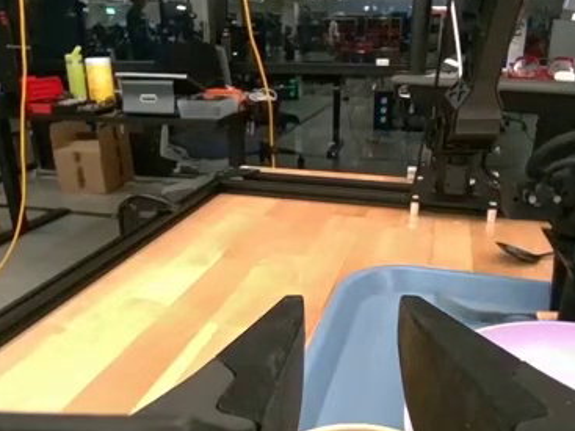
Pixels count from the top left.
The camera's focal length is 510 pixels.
- In this image, is pixel (x=364, y=0) over 2m away from the camera?
- yes
- Determine whether pixel (x=61, y=118) or pixel (x=209, y=268) is closer to the camera.
- pixel (x=209, y=268)
- Depth estimate for pixel (x=55, y=243), please. Round it.
- 3.0m
- What distance separates pixel (x=7, y=58) from the camera? Round it.
- 2.1m
- Does pixel (x=79, y=85) sit beyond the 1.8m mark from the camera?
- yes
- How much distance separates the camera from pixel (x=65, y=220)? Round it.
- 3.4m
- In the actual world, pixel (x=55, y=243) is how far from pixel (x=79, y=85)? Round it.
- 1.1m
